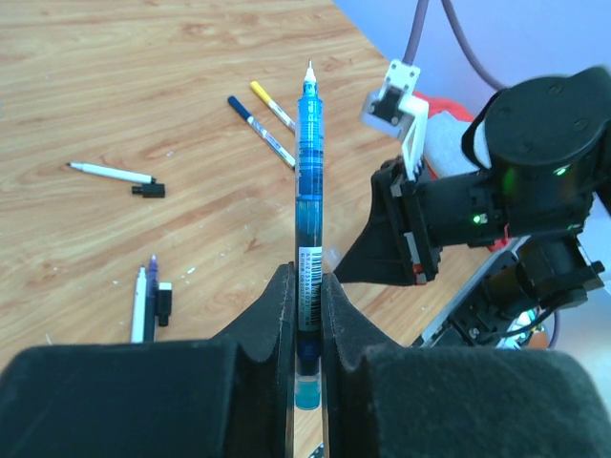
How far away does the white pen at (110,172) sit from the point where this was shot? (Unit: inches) 15
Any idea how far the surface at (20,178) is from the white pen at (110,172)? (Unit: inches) 3
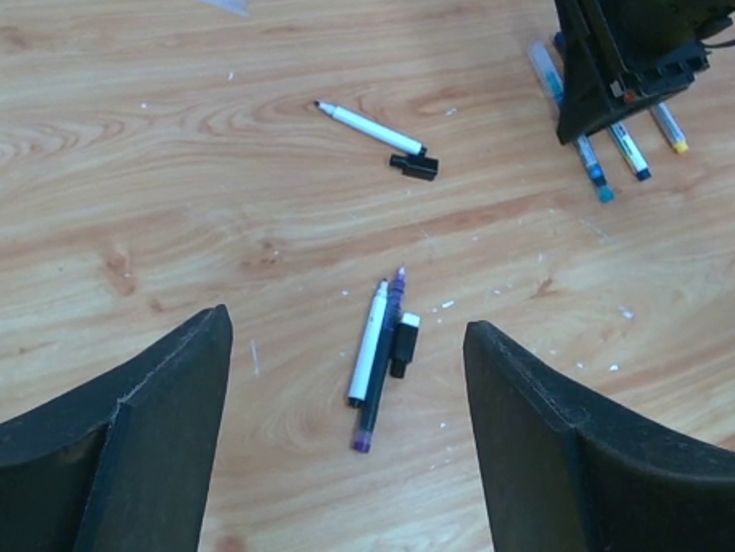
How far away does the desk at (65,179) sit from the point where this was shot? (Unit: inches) 15
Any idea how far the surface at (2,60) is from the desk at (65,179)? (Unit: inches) 4
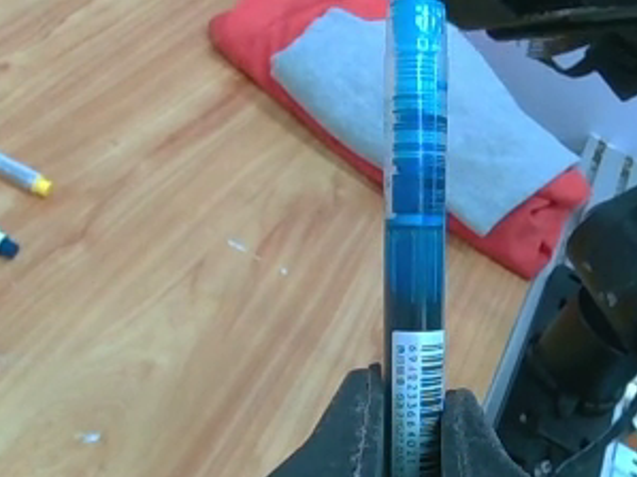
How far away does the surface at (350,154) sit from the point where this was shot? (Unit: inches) 24
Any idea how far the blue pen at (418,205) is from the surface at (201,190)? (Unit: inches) 17
